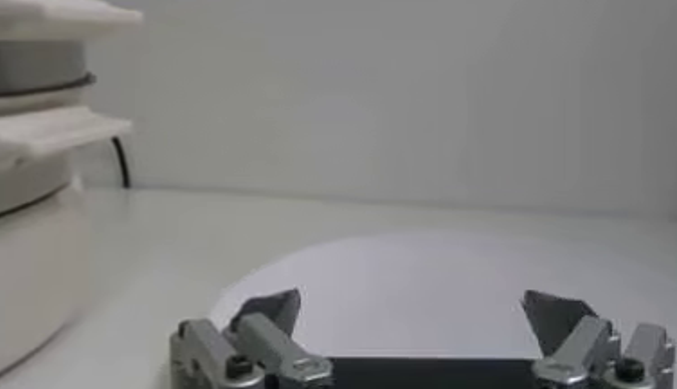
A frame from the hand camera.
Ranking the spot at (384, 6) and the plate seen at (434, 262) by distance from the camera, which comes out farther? The spot at (384, 6).
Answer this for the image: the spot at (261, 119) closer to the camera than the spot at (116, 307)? No.
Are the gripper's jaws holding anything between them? No, the space between the jaws is empty.
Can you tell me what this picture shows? An open grey robot gripper faces a round white disc or plate on a pale surface, with part of a white and grey machine at the left and a plain light wall behind.
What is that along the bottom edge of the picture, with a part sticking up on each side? It is a robot gripper with two grey metal jaws held apart.
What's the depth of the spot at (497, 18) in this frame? 596 mm.
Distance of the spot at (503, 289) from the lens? 428 mm.
